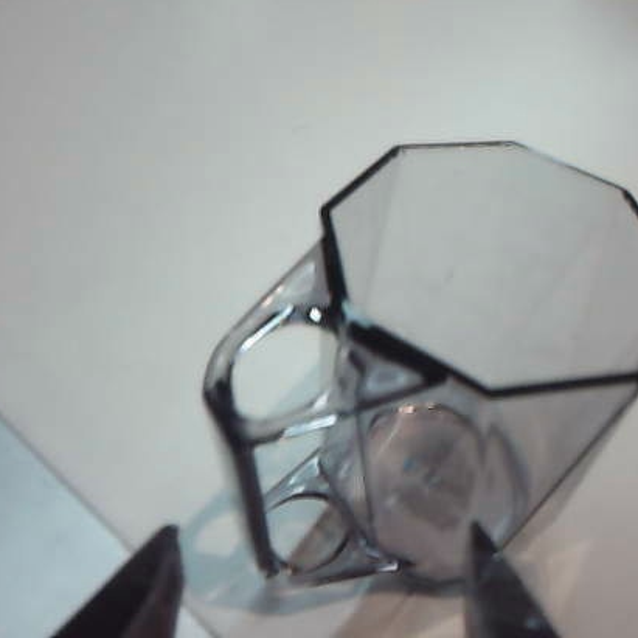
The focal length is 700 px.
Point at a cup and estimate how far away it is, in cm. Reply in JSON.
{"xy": [438, 401], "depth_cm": 13.4}
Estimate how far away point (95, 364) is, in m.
0.241
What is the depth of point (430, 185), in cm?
18.2
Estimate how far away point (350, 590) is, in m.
0.196
